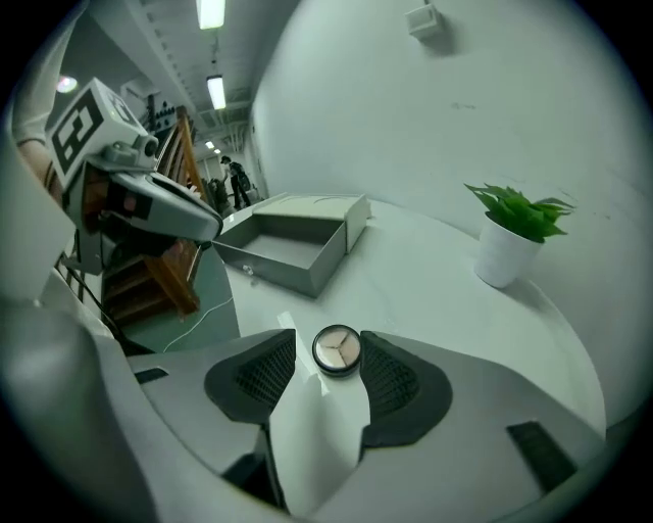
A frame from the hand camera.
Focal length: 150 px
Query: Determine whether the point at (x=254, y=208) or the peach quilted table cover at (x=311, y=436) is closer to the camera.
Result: I'd need a view that shows the peach quilted table cover, and this one doesn't.
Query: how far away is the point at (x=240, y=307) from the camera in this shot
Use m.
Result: 0.200 meters
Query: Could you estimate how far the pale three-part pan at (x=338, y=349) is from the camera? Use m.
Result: 0.133 meters
